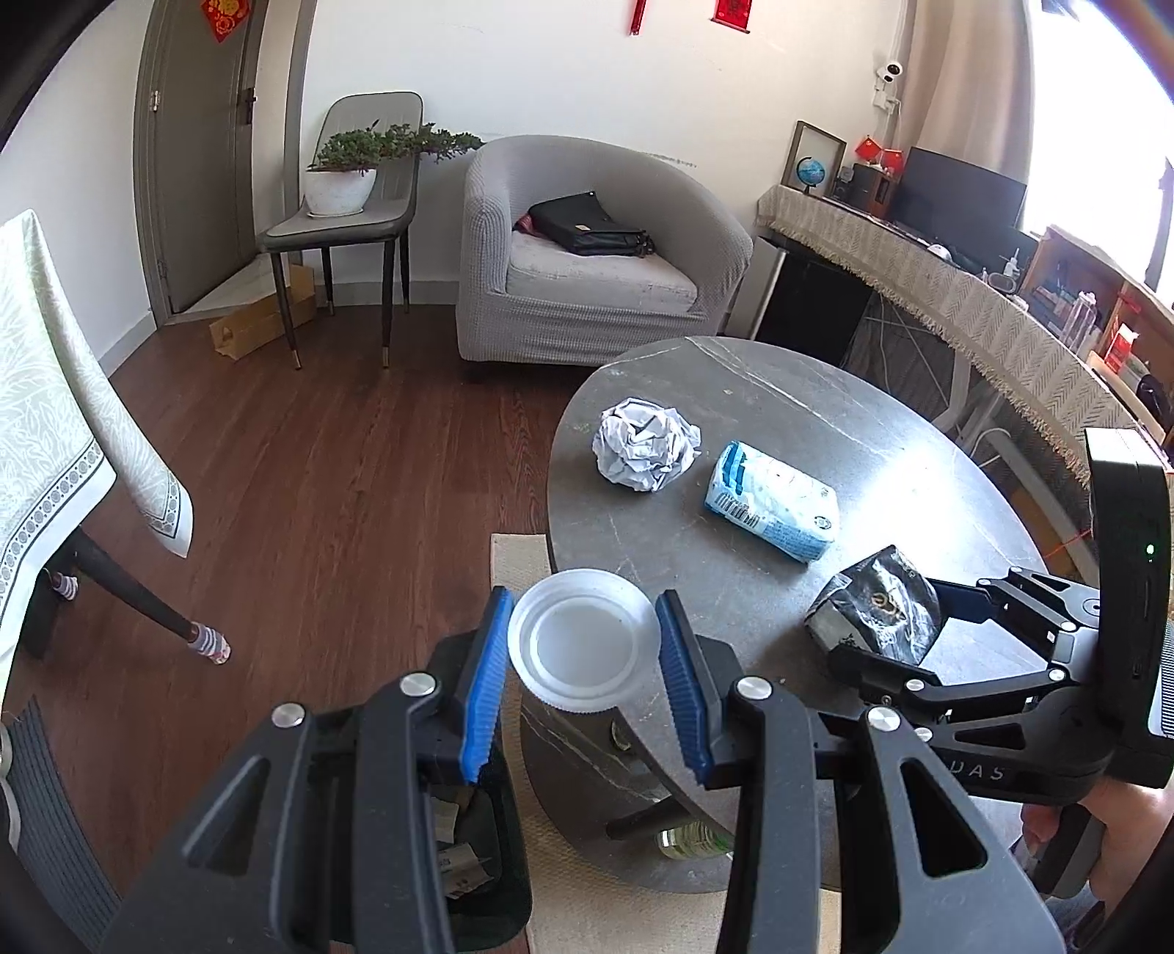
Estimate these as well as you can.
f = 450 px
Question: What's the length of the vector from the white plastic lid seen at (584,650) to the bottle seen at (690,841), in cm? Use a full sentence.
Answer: As the crow flies, the white plastic lid seen at (584,650) to the bottle seen at (690,841) is 37.1 cm.

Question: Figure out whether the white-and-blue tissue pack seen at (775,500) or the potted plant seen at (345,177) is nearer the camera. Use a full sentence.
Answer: Between the potted plant seen at (345,177) and the white-and-blue tissue pack seen at (775,500), the one closer to the camera is the white-and-blue tissue pack.

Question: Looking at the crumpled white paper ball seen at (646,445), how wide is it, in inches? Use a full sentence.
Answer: The width of the crumpled white paper ball seen at (646,445) is 2.1 in.

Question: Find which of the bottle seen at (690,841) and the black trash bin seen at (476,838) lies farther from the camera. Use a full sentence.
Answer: From the camera's viewpoint, the farther of the bottle seen at (690,841) and the black trash bin seen at (476,838) is the black trash bin.

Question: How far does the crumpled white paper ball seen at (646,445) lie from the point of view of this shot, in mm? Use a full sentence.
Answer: The distance between the lens and the crumpled white paper ball seen at (646,445) is 219 mm.

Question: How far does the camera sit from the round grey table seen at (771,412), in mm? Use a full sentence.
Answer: In camera coordinates, the round grey table seen at (771,412) has a depth of 329 mm.

